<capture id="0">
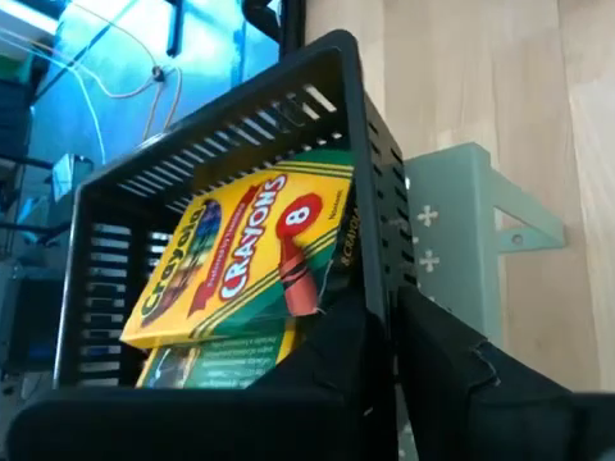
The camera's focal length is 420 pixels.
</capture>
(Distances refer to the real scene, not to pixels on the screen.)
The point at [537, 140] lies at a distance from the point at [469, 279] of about one hundred eighty-seven millimetres.
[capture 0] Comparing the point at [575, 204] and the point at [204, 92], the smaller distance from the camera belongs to the point at [575, 204].
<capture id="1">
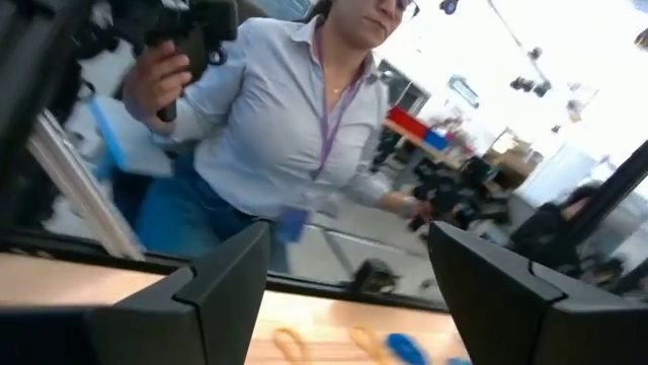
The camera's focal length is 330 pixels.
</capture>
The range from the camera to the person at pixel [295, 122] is six hundred forty-three millimetres.
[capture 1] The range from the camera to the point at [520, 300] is sixty-six millimetres.
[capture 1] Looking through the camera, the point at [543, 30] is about three thousand three hundred ninety-seven millimetres away.
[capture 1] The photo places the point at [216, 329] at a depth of sixty-five millimetres.
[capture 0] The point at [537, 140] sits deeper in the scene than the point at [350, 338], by one hundred ninety-two millimetres.
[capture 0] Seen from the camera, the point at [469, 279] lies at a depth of one hundred thirty millimetres.
